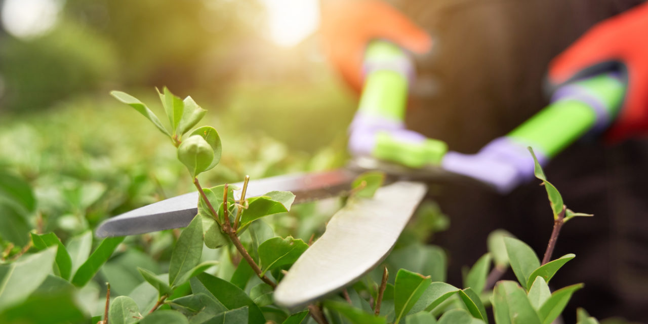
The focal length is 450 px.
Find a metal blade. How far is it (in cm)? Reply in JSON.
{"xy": [189, 201], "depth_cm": 30.0}
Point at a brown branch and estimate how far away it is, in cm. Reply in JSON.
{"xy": [554, 236], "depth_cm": 30.0}
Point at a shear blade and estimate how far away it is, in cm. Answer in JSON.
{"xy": [351, 243], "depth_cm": 29.5}
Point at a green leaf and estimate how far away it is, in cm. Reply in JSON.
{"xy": [186, 252], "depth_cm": 27.6}
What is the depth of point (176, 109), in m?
0.264
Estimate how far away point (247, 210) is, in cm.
27.2
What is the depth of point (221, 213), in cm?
27.7
